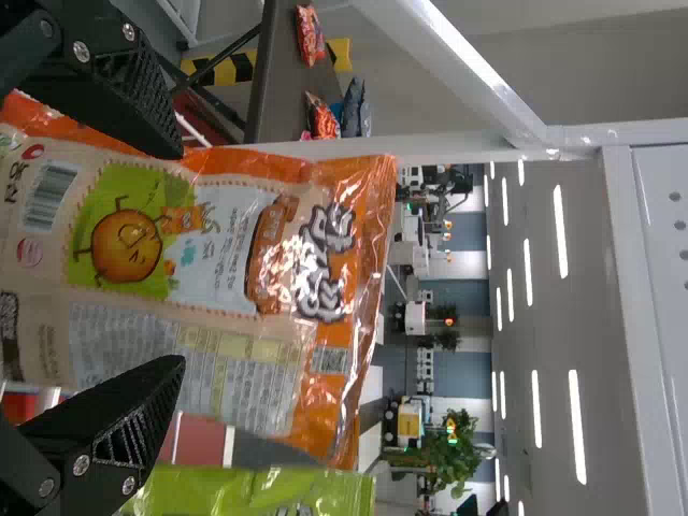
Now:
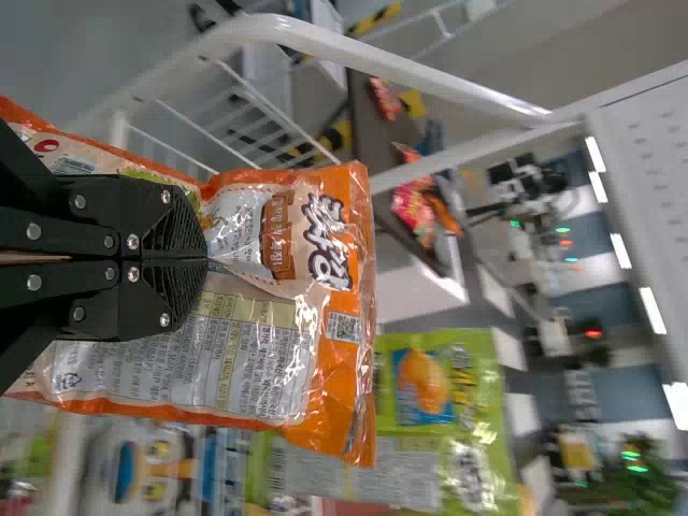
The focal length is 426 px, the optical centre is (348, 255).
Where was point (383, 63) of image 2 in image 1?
out of view
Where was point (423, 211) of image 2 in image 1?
hidden
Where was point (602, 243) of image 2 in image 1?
[477, 241]
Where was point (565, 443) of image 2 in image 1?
[402, 413]
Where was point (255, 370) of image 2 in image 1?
moved
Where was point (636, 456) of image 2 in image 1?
[454, 429]
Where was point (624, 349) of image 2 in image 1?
[469, 337]
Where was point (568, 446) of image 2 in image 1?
[403, 416]
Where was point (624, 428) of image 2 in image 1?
[451, 403]
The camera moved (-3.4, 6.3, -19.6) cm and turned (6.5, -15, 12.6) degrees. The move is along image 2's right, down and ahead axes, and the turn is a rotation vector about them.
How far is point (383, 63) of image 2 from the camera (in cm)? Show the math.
Same point in image 1: out of view, so can't triangulate
Depth by eye ≈ 33.2 cm
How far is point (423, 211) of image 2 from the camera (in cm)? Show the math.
Same point in image 1: hidden, so can't triangulate
Depth by eye ≈ 153.1 cm
